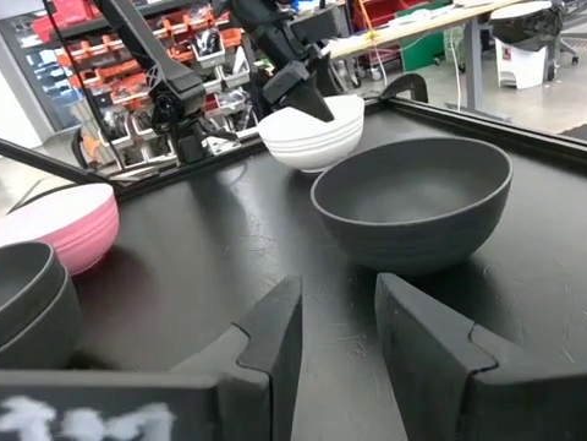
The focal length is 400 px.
Question: in this photo, which way does the white bowl at (289, 124) have to slide to end up at the pink bowl at (58, 210): right or left?
Answer: left

Question: For the white bowl at (289, 124), the stationary target, which direction must the dark bowl at (409, 201) be moved horizontally in the image?
Answer: left

Question: With the white bowl at (289, 124) as the destination, does the dark bowl at (409, 201) travel closer to the camera or farther from the camera?
Answer: farther

Question: Which way in the image, up or down, should the robot move the dark bowl at (409, 201) to put it at the white bowl at (289, 124)?
Answer: up

Question: Is the dark bowl at (409, 201) narrow enough for a 30 centimetres grip?
Answer: yes

Question: Looking from the white bowl at (289, 124) in the image, is the pink bowl at (58, 210) up or down?
Answer: down

